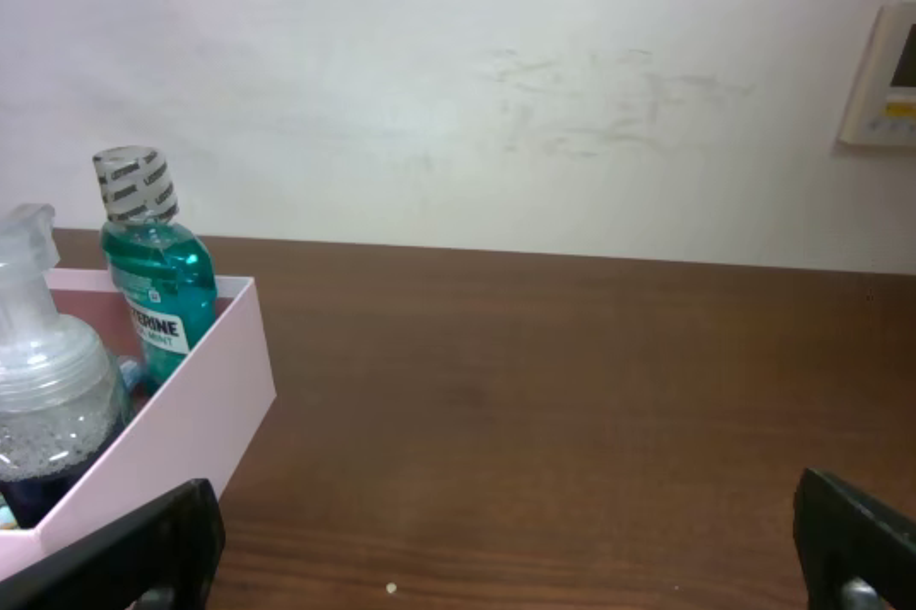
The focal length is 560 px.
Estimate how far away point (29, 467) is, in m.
0.226
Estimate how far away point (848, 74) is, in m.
0.518
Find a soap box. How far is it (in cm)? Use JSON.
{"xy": [182, 443], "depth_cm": 26.9}
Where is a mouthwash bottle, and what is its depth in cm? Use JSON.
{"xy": [159, 258], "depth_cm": 29.5}
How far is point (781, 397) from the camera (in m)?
0.410
